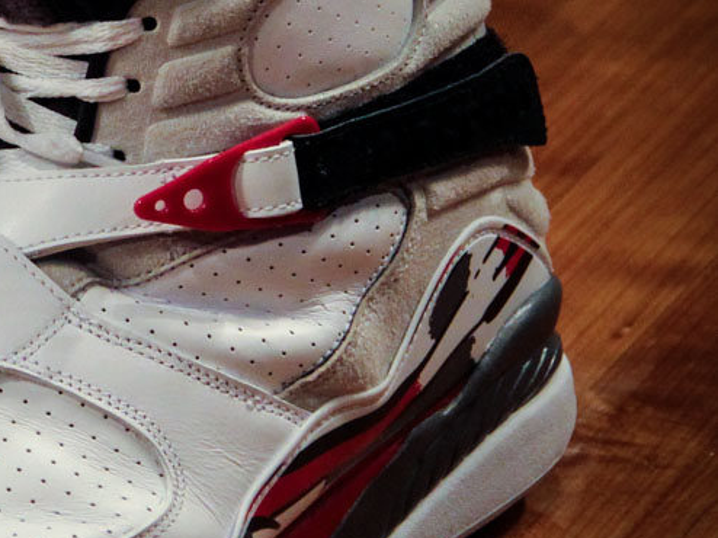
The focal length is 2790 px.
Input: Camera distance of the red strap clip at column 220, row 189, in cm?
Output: 66.0 centimetres
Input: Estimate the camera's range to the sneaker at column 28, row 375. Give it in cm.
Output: 66.8 centimetres
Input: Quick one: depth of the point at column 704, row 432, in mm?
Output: 763 millimetres
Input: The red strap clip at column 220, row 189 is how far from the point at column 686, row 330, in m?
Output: 0.209 metres
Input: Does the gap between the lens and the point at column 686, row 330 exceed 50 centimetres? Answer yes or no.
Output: yes
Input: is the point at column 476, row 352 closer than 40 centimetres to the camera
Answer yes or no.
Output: no
